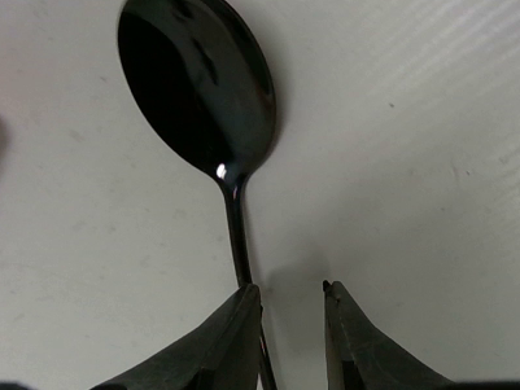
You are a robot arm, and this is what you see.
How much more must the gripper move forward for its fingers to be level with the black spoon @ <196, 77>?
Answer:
I'd say 2.8 centimetres.
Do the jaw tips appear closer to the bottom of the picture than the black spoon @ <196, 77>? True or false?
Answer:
True.
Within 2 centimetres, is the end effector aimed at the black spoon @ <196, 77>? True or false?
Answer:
False.
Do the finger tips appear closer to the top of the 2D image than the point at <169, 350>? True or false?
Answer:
True.
